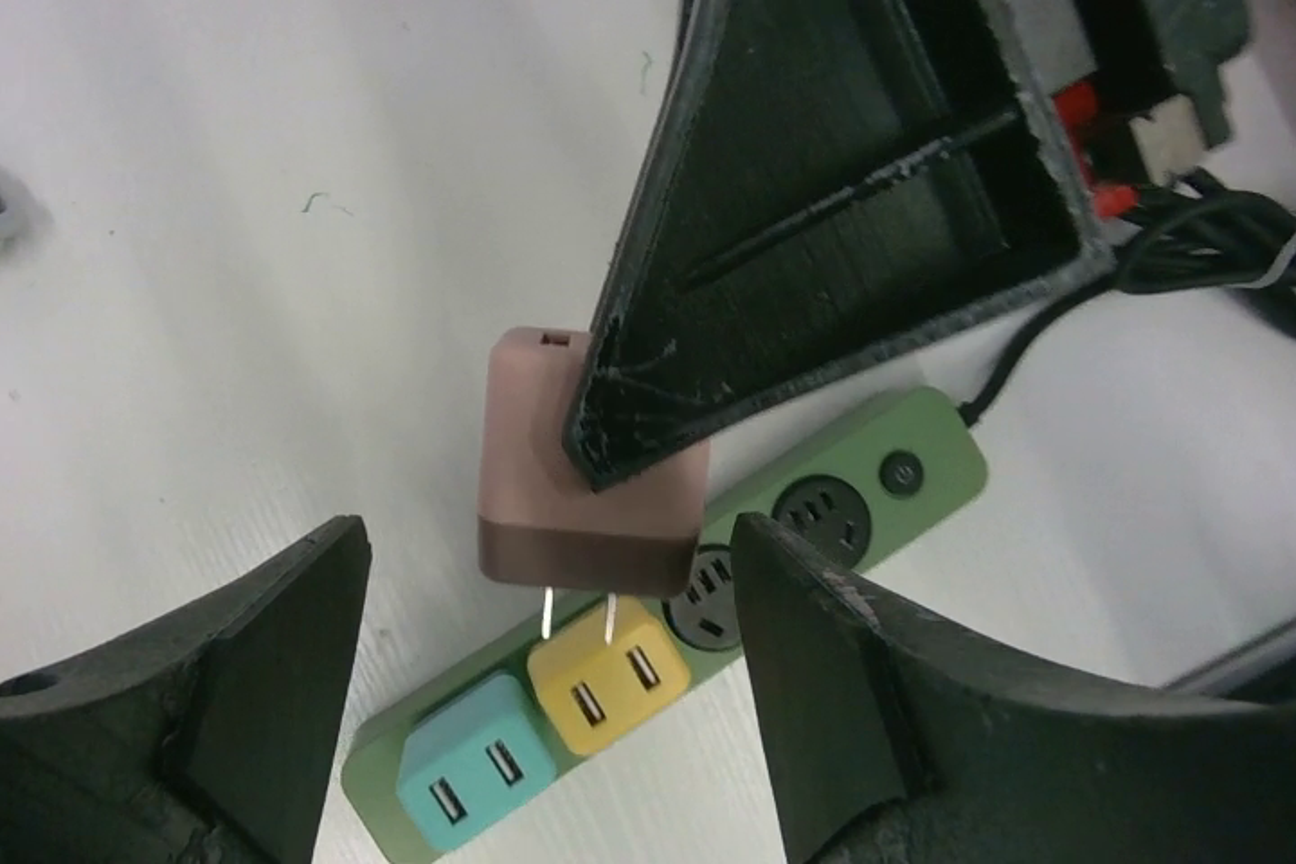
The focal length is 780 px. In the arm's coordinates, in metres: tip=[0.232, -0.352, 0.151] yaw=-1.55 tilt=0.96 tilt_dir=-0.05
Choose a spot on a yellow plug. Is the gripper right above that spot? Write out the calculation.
Yellow plug: at (607, 684)
Where the gripper would land: (549, 531)
Error right in the image ≈ 0.021 m
Error up in the image ≈ -0.045 m
Image right, in the arm's axes = (cos(yaw), sin(yaw)) = (cos(-1.55), sin(-1.55)) = (0.021, -1.000)
Image up, in the arm's axes = (-sin(yaw), cos(yaw)) = (1.000, 0.021)
Move = error right × image right + error up × image up = 0.021 × (0.021, -1.000) + (-0.045) × (1.000, 0.021) = (-0.045, -0.022) m
New position = tip + move = (0.232, -0.352) + (-0.045, -0.022) = (0.187, -0.374) m
Length of the move = √((-0.045)² + (-0.022)²) = 0.050 m
Lined up (within 0.02 m)? 0.050 ≥ 0.02, so no
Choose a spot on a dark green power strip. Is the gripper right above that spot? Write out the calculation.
Dark green power strip: at (893, 463)
Where the gripper would land: (549, 531)
Error right in the image ≈ 0.131 m
Error up in the image ≈ 0.016 m
Image right, in the arm's axes = (cos(yaw), sin(yaw)) = (cos(-1.55), sin(-1.55)) = (0.021, -1.000)
Image up, in the arm's axes = (-sin(yaw), cos(yaw)) = (1.000, 0.021)
Move = error right × image right + error up × image up = 0.131 × (0.021, -1.000) + 0.016 × (1.000, 0.021) = (0.019, -0.131) m
New position = tip + move = (0.232, -0.352) + (0.019, -0.131) = (0.251, -0.483) m
Length of the move = √(0.019² + (-0.131)²) = 0.132 m
Lined up (within 0.02 m)? 0.132 ≥ 0.02, so no
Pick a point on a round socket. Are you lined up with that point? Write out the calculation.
Round socket: at (819, 504)
Where the gripper would land: (549, 531)
Error right in the image ≈ 0.104 m
Error up in the image ≈ 0.003 m
Image right, in the arm's axes = (cos(yaw), sin(yaw)) = (cos(-1.55), sin(-1.55)) = (0.021, -1.000)
Image up, in the arm's axes = (-sin(yaw), cos(yaw)) = (1.000, 0.021)
Move = error right × image right + error up × image up = 0.104 × (0.021, -1.000) + 0.003 × (1.000, 0.021) = (0.005, -0.104) m
New position = tip + move = (0.232, -0.352) + (0.005, -0.104) = (0.237, -0.456) m
Length of the move = √(0.005² + (-0.104)²) = 0.104 m
Lined up (within 0.02 m)? 0.104 ≥ 0.02, so no
